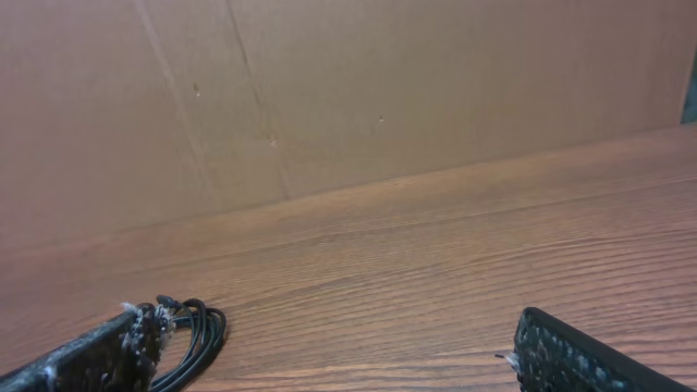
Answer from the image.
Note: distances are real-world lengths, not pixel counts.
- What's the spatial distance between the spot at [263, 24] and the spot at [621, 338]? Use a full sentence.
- The estimated distance from the spot at [621, 338] to the spot at [263, 24] is 22.7 inches.
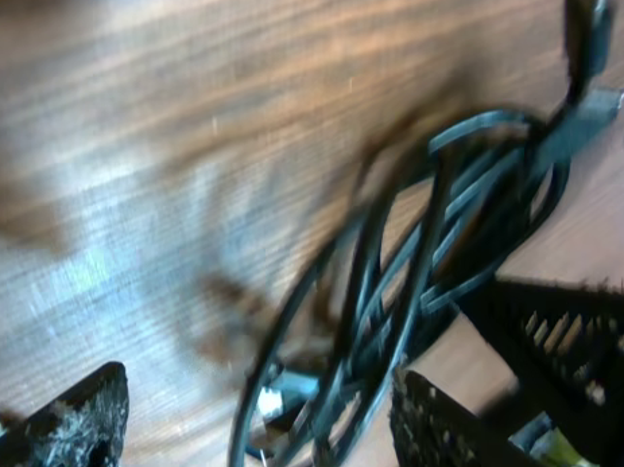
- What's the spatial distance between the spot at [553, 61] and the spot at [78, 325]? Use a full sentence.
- The estimated distance from the spot at [78, 325] to the spot at [553, 61] is 7.3 inches.
